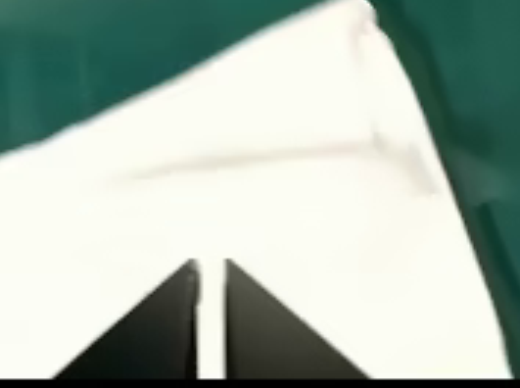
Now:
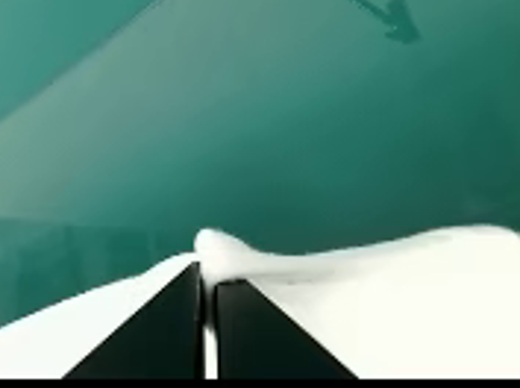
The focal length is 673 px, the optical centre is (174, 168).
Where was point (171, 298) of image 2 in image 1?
on the gripper
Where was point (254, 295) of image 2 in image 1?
on the gripper
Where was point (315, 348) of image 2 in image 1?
on the gripper
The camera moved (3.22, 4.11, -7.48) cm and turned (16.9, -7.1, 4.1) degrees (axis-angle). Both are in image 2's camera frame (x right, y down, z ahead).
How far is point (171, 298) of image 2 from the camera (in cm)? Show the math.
Same point in image 1: it moves with the camera, so can't triangulate
Estimated depth ≈ 13.9 cm
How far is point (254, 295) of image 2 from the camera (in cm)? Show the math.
Same point in image 1: it moves with the camera, so can't triangulate
Estimated depth ≈ 13.9 cm
